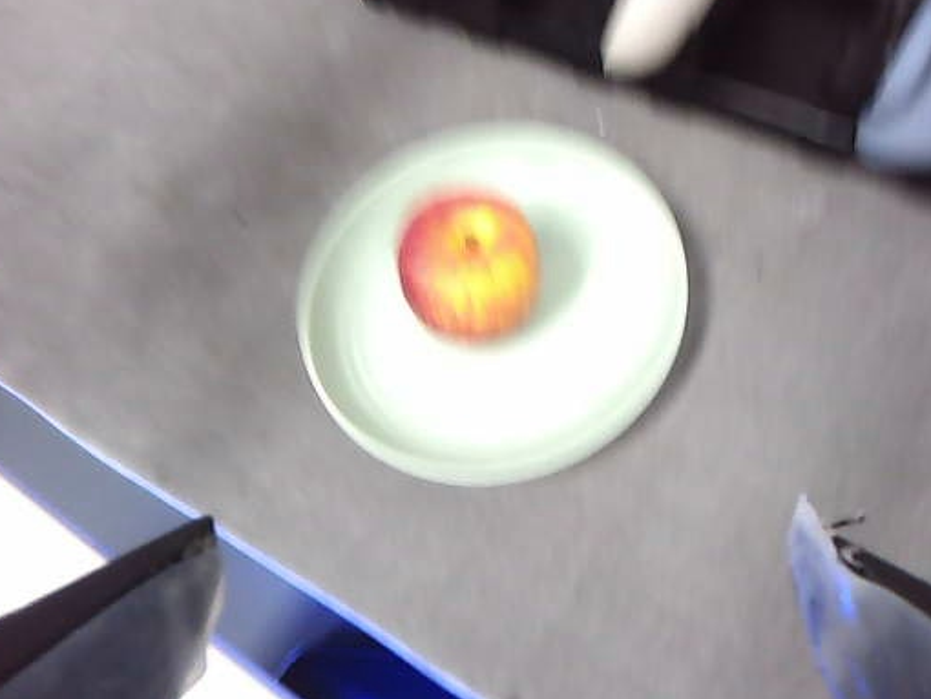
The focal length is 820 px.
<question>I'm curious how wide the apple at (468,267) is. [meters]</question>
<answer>0.066 m.</answer>
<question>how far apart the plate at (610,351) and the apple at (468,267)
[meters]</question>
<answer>0.088 m.</answer>
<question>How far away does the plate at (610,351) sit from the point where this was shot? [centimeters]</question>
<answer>41.4 cm.</answer>
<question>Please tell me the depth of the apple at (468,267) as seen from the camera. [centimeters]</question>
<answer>37.5 cm.</answer>
